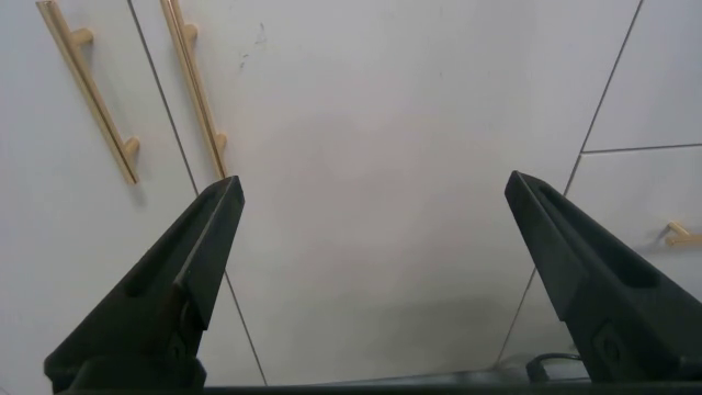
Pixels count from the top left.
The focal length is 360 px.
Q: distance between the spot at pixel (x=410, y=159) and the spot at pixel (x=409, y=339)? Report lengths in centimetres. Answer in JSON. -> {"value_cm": 31.0}
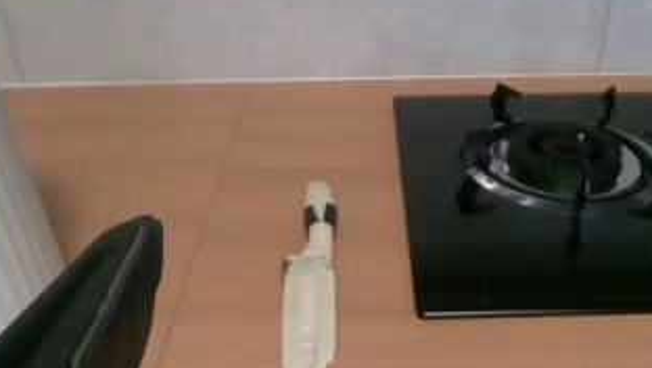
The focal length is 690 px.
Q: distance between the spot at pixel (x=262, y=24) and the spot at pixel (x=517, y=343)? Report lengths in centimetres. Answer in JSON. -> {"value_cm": 55.1}
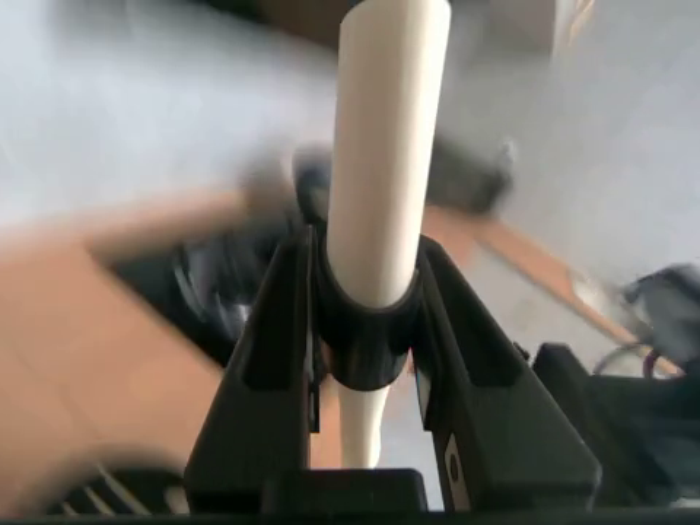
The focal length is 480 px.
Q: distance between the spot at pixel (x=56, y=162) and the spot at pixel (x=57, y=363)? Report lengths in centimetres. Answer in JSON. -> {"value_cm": 26.7}
